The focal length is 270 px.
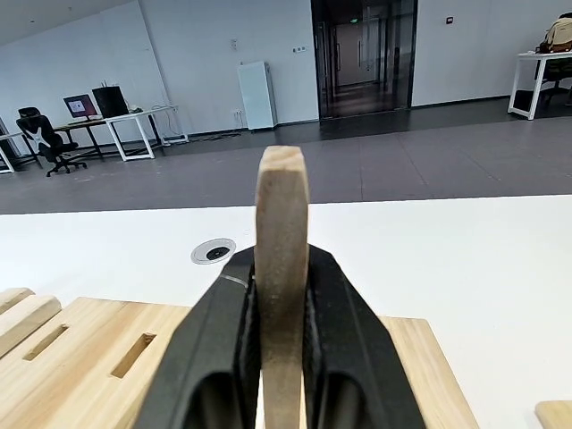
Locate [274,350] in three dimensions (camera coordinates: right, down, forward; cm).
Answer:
(-0.3, 3.4, 7.6)

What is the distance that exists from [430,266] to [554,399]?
131 mm

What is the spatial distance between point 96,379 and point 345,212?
1.062ft

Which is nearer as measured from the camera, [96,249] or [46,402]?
[46,402]

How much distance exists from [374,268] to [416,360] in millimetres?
120

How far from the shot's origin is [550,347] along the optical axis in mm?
181

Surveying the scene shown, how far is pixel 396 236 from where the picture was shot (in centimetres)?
31.7

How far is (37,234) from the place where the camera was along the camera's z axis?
47.5cm

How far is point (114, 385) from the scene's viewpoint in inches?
6.78

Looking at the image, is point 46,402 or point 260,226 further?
point 46,402

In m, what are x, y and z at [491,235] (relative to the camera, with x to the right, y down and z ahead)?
(0.224, 0.005, 0.295)

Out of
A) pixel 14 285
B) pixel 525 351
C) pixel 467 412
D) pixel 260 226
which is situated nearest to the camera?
pixel 260 226

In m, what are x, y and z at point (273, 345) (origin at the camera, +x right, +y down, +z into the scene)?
(-0.003, 0.032, 0.075)

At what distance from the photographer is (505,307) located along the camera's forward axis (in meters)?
0.214

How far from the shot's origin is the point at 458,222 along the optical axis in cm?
32.6

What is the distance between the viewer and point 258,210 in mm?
66

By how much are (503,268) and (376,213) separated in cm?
15.6

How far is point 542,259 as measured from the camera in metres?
0.253

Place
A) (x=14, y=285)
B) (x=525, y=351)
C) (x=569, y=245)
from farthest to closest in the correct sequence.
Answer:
(x=14, y=285), (x=569, y=245), (x=525, y=351)

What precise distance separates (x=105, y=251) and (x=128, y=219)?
10.6 centimetres

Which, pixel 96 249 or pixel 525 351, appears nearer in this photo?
pixel 525 351

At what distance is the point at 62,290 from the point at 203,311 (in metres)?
0.353

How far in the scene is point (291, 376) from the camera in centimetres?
8.0
